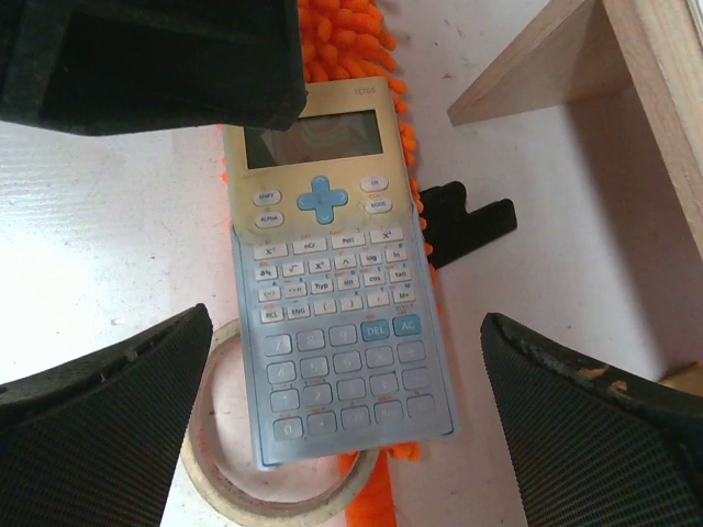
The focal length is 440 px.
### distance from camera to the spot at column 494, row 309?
Approx. 257 millimeters.

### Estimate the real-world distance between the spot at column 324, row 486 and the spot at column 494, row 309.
Approx. 136 millimeters.

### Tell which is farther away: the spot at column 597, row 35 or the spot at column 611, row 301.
The spot at column 611, row 301.

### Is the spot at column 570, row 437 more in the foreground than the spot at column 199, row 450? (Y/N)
Y.

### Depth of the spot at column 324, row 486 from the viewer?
Approx. 216 millimeters.

